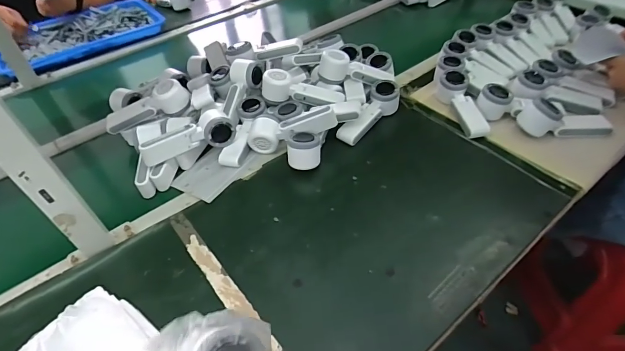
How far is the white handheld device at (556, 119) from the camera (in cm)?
66.0
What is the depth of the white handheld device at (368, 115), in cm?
72.2
